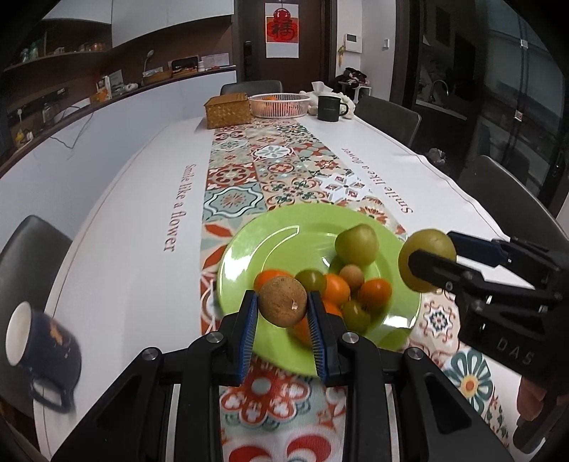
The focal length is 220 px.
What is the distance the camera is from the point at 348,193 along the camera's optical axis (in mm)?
360

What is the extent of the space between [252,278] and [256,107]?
0.766 metres

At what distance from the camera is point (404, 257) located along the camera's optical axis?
14.3cm

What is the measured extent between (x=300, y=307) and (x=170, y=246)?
0.771ft

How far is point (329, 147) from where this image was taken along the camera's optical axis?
51.3 cm

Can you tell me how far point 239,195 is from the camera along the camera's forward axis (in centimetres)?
35.6

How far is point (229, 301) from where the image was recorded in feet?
0.645

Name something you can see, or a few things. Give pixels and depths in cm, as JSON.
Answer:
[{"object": "wicker box", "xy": [227, 110], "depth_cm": 64.2}, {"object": "green plate", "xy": [270, 245], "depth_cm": 26.1}, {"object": "black mug", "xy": [330, 106], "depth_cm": 67.9}, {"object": "white basket", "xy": [279, 105], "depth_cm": 68.9}, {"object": "brown round fruit", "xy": [282, 301], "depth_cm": 10.7}, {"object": "larger green fruit", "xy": [356, 245], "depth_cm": 21.3}]

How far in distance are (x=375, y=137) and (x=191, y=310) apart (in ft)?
2.322

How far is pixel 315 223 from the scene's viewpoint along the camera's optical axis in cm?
28.3

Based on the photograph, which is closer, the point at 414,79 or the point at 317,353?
the point at 317,353

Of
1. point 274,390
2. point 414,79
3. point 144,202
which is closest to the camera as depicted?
point 274,390

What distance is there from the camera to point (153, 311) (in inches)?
8.08

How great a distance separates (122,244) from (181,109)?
166.8 centimetres

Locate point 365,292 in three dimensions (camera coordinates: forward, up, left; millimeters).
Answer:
(192, -48, -78)

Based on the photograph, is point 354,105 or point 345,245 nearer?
point 345,245

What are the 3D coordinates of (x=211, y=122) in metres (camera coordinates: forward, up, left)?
(0.657, 0.420, 0.248)

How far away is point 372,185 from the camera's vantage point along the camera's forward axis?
1.255 feet
